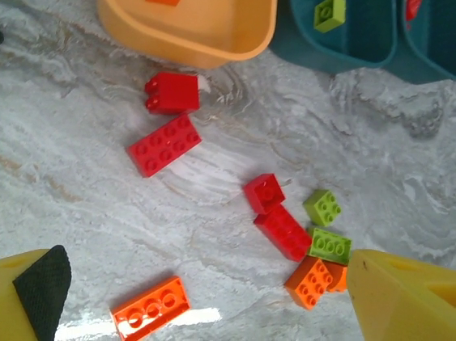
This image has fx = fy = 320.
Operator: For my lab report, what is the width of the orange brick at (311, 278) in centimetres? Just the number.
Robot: 5.0
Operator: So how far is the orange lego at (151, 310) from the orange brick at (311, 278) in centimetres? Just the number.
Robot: 17.4
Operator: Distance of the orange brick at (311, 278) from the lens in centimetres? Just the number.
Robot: 33.9
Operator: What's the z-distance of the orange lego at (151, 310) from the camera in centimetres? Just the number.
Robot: 27.8
